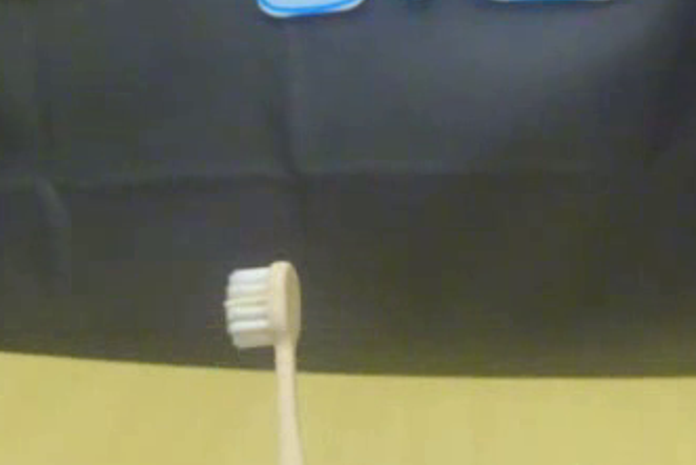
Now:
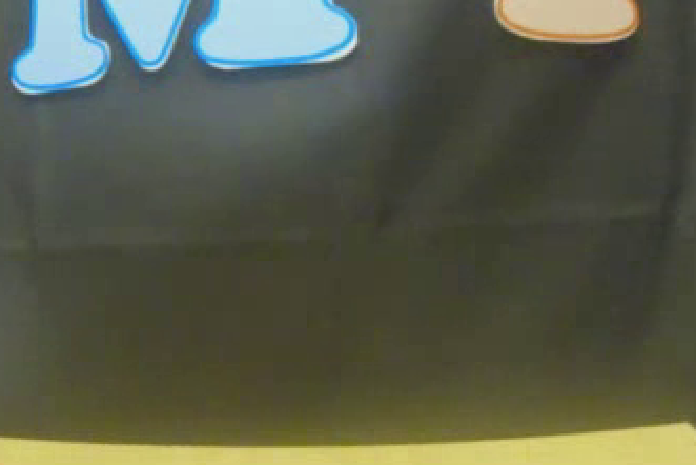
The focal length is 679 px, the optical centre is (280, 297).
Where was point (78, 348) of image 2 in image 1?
[337, 276]
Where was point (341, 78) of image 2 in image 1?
[614, 16]
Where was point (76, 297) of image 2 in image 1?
[338, 225]
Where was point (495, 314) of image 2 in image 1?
out of view
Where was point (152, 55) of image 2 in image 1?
out of view
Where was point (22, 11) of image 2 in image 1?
out of view
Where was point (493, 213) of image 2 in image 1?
out of view
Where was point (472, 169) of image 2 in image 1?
out of view
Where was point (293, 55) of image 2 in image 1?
out of view
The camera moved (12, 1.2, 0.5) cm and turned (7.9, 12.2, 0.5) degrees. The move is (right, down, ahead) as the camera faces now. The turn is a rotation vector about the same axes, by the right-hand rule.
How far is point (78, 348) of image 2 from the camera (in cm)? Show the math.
Match in image 1: (337, 276)
Lens distortion: too large to triangulate
Estimated depth ~ 68.5 cm
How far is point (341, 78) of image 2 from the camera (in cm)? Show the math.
Match in image 1: (614, 16)
Lens distortion: too large to triangulate
Estimated depth ~ 56.9 cm
